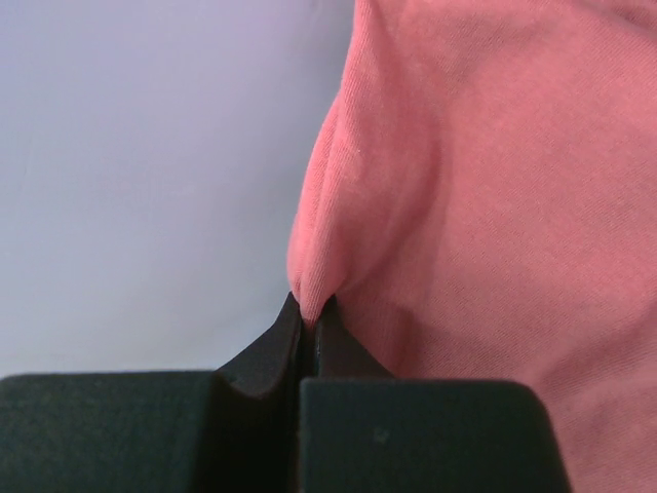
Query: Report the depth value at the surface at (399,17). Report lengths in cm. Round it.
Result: 13 centimeters.
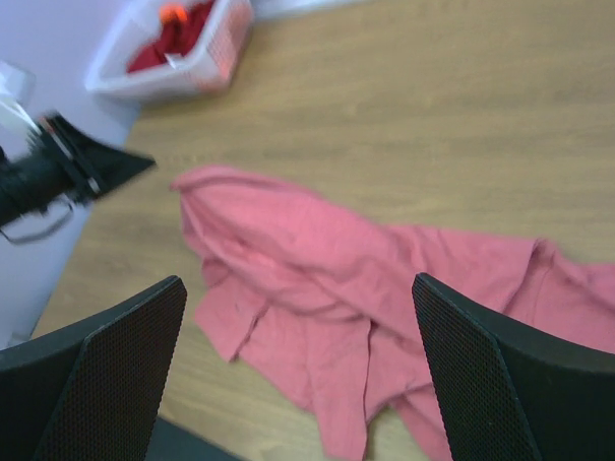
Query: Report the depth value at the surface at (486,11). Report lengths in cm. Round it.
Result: 51 centimeters.
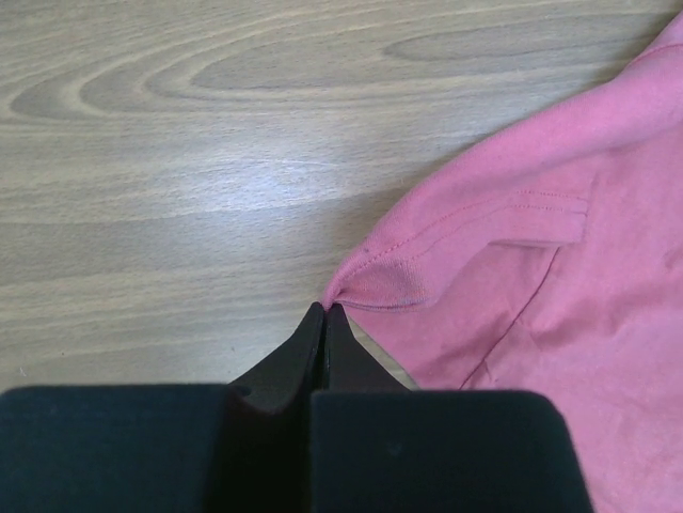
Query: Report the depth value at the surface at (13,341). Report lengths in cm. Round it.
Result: 23 centimeters.
